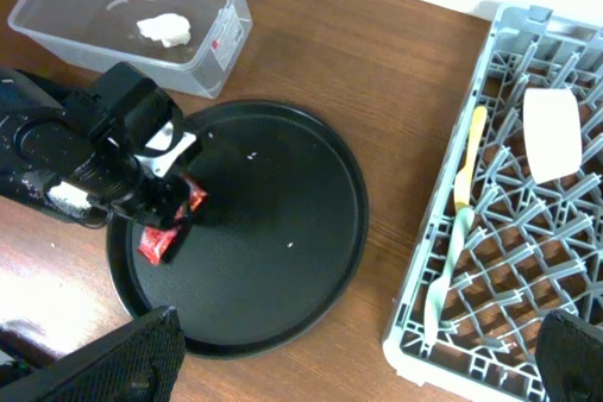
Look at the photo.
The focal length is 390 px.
Measuring sideways from the white tissue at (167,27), which edge of the frame, right or left, could a ruler reach only in the longest distance? right
If this photo were flipped vertically, which side would the white tissue be on, right or left? left
